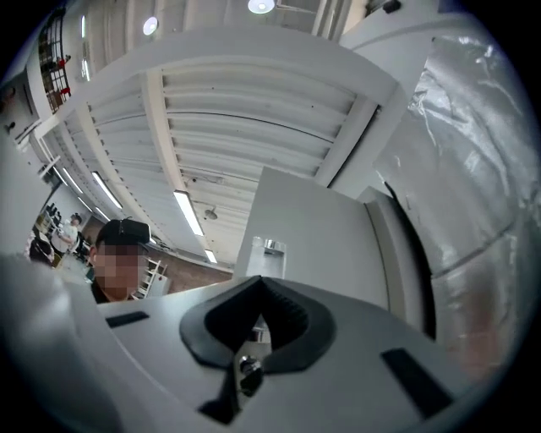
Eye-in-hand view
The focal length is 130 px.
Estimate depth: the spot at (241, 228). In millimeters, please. 2641 millimeters.
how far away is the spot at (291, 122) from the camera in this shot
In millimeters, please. 1023 millimeters.
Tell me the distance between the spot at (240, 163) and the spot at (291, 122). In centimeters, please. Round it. 73 centimeters.
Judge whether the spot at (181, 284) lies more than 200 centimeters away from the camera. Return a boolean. True
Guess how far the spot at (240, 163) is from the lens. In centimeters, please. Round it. 145 centimeters.
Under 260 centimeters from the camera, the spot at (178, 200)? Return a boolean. True
